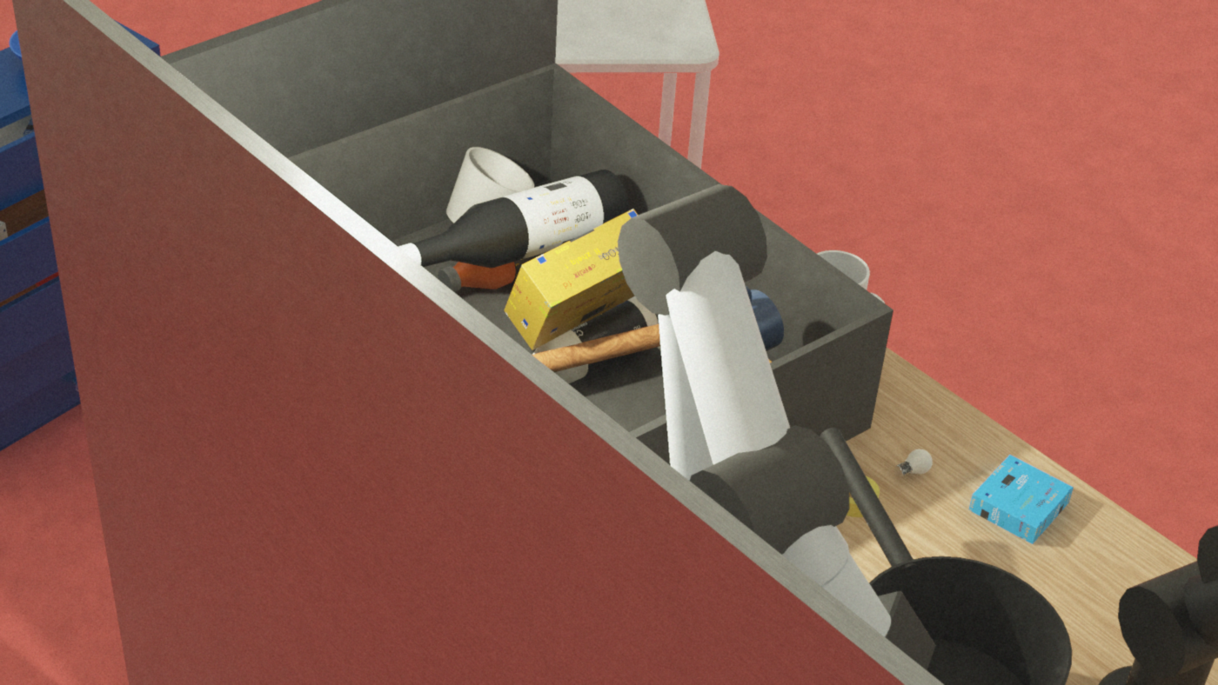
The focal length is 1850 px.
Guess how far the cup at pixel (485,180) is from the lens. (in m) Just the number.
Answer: 2.17
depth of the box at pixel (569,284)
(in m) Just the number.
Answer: 1.98
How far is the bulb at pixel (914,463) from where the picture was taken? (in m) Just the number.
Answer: 2.00
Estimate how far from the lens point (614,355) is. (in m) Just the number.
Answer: 2.06
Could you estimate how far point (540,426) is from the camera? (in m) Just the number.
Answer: 1.42
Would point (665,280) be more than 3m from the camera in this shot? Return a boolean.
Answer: false
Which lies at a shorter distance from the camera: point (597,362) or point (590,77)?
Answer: point (597,362)
